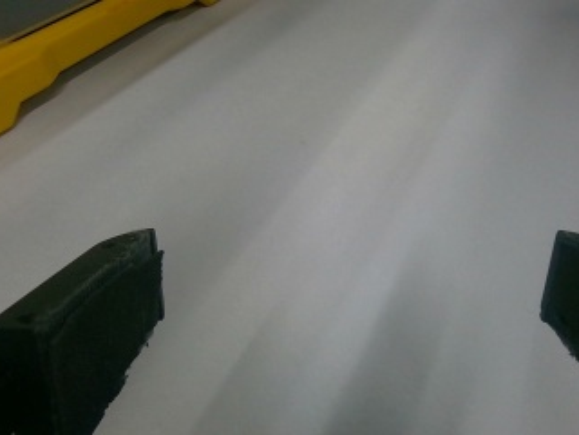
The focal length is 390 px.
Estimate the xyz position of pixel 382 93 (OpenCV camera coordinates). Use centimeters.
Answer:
(5.4, -7.1, 22.3)

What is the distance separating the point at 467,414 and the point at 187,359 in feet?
0.314

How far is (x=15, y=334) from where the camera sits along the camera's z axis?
0.054 meters

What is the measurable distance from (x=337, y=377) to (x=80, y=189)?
0.431ft

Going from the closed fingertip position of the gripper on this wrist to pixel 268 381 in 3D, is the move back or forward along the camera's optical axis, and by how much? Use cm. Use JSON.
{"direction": "forward", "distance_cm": 1.9}

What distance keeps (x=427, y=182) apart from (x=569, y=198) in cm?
7.2

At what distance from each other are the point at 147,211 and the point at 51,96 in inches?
3.63

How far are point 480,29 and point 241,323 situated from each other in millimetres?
264

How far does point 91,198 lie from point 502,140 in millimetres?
205

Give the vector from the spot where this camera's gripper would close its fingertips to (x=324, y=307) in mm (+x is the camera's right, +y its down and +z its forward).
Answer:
(-4, 26, 35)

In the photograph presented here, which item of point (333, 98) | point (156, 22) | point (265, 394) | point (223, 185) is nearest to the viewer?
point (265, 394)

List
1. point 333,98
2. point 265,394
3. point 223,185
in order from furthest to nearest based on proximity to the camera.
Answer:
point 333,98, point 223,185, point 265,394

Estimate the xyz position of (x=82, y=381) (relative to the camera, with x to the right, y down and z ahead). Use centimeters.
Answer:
(-3.2, 2.6, 6.3)

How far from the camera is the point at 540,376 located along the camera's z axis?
13.4 cm

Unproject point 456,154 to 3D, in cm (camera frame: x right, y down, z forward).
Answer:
(8.6, -3.2, 19.7)

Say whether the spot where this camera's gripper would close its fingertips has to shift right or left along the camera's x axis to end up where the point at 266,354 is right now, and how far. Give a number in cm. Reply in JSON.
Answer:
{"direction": "left", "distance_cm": 2.5}

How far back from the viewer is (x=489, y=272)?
158 mm

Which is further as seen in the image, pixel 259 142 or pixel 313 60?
pixel 313 60

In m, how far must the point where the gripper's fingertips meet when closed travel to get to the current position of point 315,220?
0.058

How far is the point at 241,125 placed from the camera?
0.201 meters

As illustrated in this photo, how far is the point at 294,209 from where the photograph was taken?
0.173 m

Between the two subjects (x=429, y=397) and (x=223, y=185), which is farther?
(x=223, y=185)

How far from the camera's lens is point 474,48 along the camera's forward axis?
256 mm

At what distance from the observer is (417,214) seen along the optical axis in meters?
0.174

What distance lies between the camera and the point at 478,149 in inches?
7.88

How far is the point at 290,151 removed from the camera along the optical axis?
19.3 centimetres
